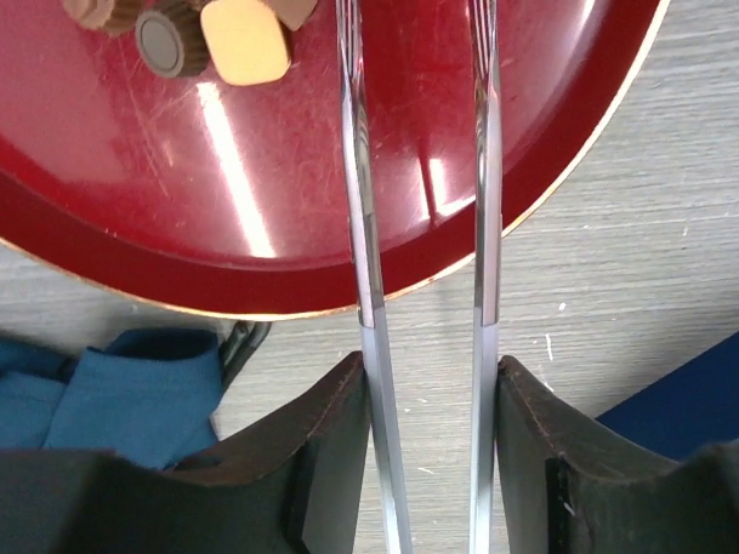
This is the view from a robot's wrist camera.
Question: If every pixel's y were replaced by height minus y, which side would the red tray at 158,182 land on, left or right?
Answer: left

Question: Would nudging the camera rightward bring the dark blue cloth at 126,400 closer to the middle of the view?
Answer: no

